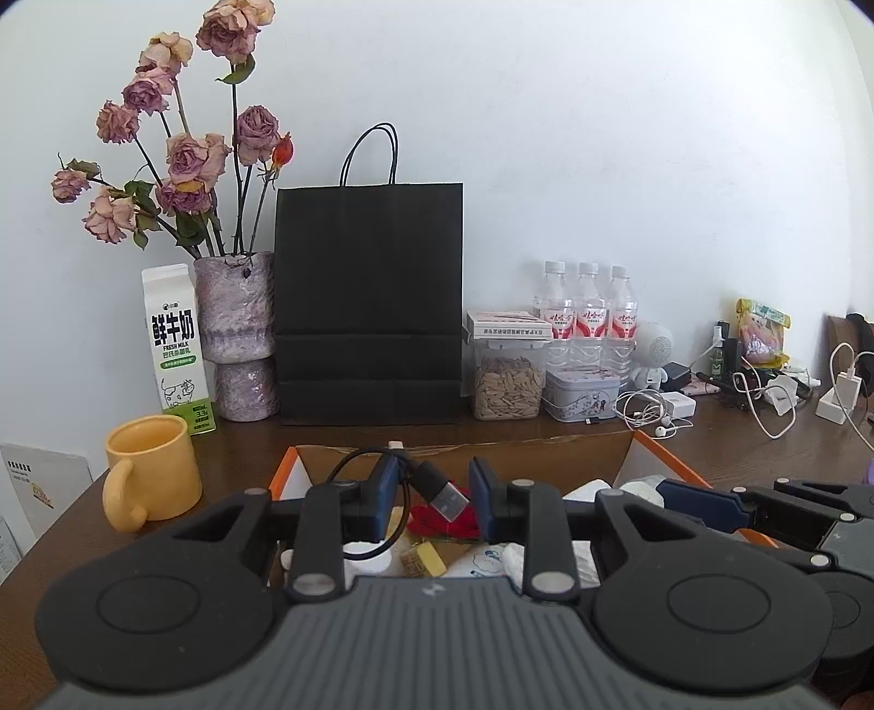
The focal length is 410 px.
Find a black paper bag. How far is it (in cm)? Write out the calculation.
Pixel: (369, 306)
Edges: (275, 272), (461, 274)
Span in the image = √((461 - 275)² + (274 - 272)²) = 186 px
True span ≈ 24.8 cm
Distance from the camera = focal length × true span / span in the image = 410 × 24.8 / 186 = 54.7 cm
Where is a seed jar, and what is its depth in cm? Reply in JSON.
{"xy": [508, 383], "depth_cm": 56.2}
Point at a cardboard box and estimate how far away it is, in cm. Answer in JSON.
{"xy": [642, 456], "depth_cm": 34.7}
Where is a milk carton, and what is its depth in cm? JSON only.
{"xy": [178, 350], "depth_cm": 46.2}
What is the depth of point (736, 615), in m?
0.040
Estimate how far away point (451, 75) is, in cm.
54.7
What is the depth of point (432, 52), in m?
0.532
